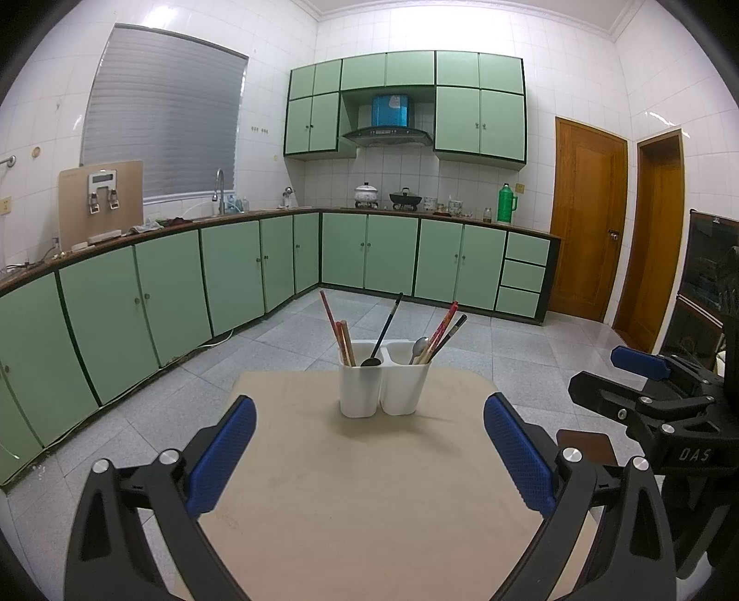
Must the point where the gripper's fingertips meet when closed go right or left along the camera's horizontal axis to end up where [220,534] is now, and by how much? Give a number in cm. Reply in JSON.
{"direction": "left", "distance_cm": 18.9}

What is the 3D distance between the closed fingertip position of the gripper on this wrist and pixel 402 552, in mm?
282

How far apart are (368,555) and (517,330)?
2175mm

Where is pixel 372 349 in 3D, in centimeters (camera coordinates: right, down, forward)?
(0.4, 6.2, 49.0)

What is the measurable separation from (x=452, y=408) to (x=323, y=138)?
2.690 meters

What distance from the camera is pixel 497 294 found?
2205 mm

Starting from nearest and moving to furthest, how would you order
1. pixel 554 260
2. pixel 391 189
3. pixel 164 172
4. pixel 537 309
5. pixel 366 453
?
pixel 366 453 → pixel 164 172 → pixel 554 260 → pixel 537 309 → pixel 391 189

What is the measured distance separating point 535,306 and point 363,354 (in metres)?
2.149

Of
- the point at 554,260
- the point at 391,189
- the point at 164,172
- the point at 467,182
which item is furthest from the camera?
the point at 391,189

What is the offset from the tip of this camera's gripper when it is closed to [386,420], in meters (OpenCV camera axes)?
(0.030, 0.155, 0.346)

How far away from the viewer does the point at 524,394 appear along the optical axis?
1.318 metres

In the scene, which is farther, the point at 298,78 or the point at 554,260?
the point at 298,78

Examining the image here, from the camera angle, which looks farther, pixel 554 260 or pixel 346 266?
pixel 346 266

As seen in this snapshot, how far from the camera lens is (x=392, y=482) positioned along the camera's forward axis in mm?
354

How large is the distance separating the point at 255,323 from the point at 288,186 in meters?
1.665

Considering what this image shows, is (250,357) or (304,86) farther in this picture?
(304,86)

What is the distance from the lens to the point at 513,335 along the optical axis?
6.506 feet

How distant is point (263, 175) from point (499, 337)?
2532 mm

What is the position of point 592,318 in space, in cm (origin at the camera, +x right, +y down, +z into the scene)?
(239.9, 4.7, 235.8)

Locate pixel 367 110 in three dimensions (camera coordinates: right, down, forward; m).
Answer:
(-0.019, -2.172, 2.457)

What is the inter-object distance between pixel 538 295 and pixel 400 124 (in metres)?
1.959

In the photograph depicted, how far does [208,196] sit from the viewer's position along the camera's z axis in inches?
73.23

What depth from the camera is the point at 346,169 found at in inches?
110.18

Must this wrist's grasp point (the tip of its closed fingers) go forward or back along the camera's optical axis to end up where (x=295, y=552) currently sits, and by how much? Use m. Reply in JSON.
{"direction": "forward", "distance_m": 0.108}

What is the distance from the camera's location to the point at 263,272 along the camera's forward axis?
76.65 inches

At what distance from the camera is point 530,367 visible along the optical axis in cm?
157.0

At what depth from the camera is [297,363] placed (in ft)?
5.037
